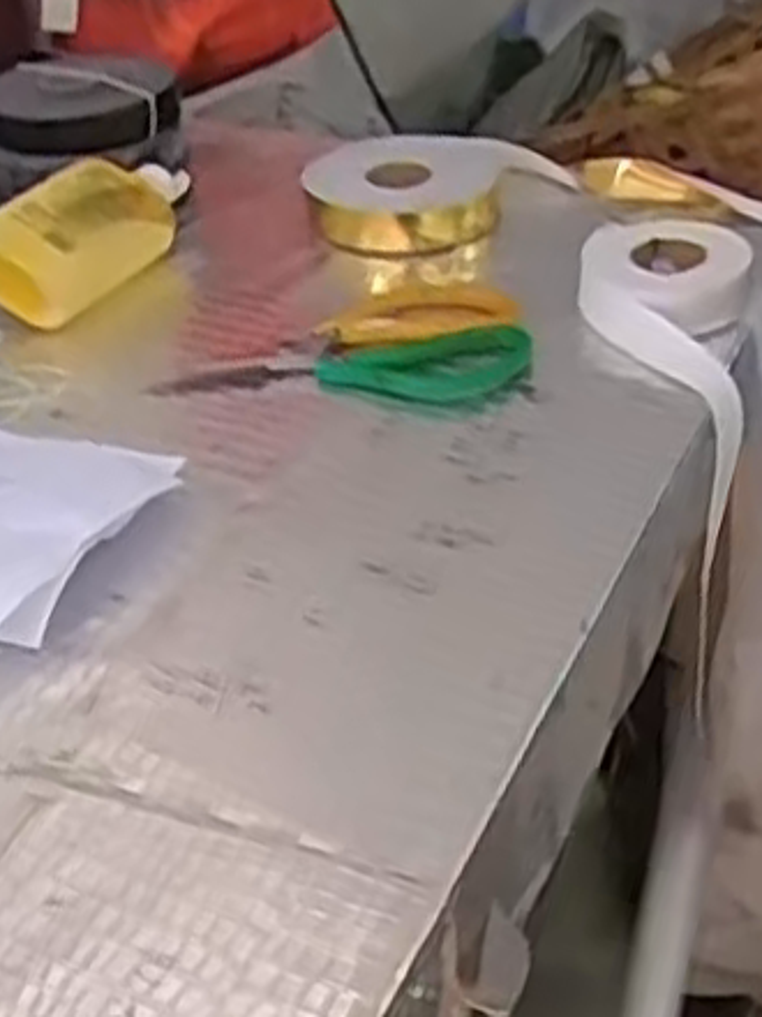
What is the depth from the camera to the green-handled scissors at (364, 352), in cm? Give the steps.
Opposite edges: (154, 384), (518, 384)
True size across the view ≈ 18.8 cm
Size in the image = 518 - 154 = 364 px
Focal length ≈ 1400 px
Depth = focal length · true size / size in the image = 1400 · 18.8 / 364 = 72.3 cm
